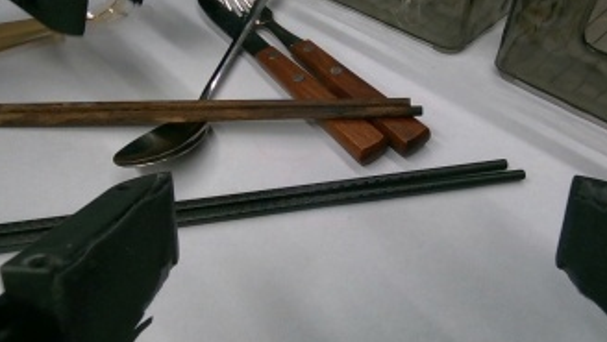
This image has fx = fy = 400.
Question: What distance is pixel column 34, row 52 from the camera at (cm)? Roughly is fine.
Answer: About 28 cm

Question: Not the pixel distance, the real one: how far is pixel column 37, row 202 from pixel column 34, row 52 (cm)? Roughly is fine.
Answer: About 14 cm

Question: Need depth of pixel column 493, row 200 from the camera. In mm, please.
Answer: About 156 mm

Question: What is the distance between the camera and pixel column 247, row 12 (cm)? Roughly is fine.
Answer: About 27 cm

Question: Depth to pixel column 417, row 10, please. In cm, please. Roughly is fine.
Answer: About 21 cm

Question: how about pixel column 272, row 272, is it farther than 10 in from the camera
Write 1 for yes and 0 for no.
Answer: 0

